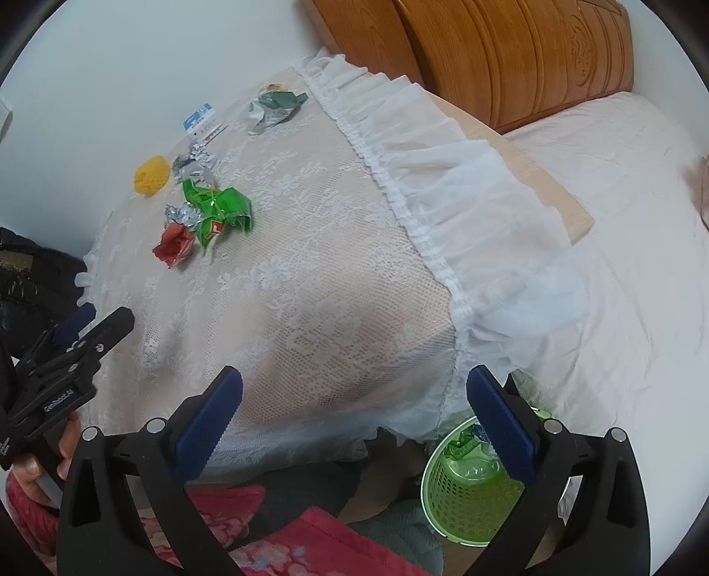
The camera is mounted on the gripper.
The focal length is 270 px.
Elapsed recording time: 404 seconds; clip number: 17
Which has the larger distance to the camera, the green basket at (470, 492) or the point at (345, 205)? Answer in a sentence. For the green basket at (470, 492) versus the point at (345, 205), the deeper object is the green basket at (470, 492).
From where this photo was taken, how far away is the point at (182, 331)? Answer in a sentence. Looking through the camera, the point at (182, 331) is about 8.8 inches away.
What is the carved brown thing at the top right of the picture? It is a wooden headboard on a bed.
the point at (364, 261) further from lens than the point at (400, 345)
(Y/N) Y
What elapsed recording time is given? 404 seconds
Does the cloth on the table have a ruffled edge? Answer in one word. Yes
Roughly how far is the point at (374, 254) from the green basket at (470, 492) in the actual scene? Answer in a sentence. From the point at (374, 254) to the green basket at (470, 492) it is 24.7 inches.
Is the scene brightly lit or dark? Brightly lit
